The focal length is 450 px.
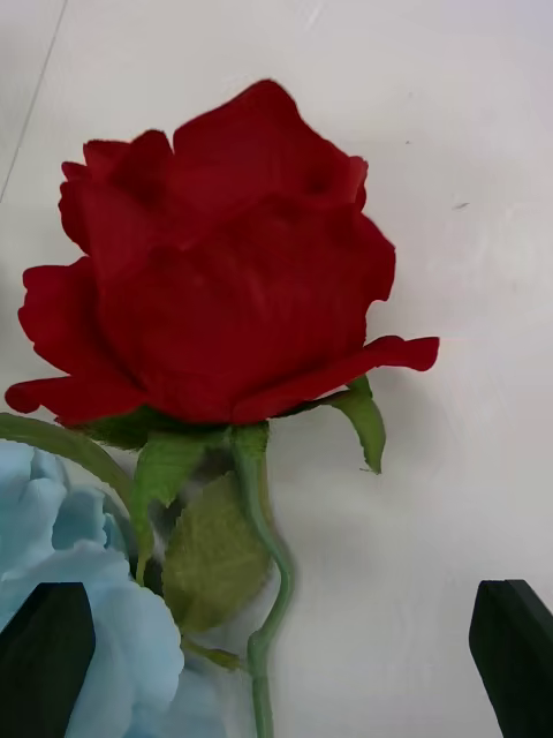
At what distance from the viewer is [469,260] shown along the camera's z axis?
0.13m

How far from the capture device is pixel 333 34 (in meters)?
0.13

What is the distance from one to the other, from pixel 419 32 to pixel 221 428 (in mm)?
124

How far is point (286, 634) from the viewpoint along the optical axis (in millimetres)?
146

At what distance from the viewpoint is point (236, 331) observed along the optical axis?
8.3 cm

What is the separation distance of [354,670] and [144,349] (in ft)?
0.42

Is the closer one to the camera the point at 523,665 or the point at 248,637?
the point at 523,665

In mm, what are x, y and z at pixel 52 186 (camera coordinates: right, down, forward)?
(-69, -59, 143)

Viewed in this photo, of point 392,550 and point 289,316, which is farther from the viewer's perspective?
point 392,550

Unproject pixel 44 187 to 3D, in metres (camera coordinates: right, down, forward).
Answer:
(-0.072, -0.058, 0.143)

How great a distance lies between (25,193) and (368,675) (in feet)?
0.62

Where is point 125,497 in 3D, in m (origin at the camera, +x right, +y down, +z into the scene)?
(-0.046, 0.041, 0.144)

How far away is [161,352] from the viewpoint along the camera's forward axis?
0.09m

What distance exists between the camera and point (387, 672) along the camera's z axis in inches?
5.64

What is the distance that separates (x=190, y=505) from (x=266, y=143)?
101mm

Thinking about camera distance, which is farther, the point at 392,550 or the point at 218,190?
the point at 392,550

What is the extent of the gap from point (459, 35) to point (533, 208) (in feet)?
0.17

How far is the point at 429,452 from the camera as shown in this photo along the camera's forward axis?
136 mm

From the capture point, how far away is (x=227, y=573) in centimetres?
13.5

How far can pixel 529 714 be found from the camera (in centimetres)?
7.9

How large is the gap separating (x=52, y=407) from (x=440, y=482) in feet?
0.36
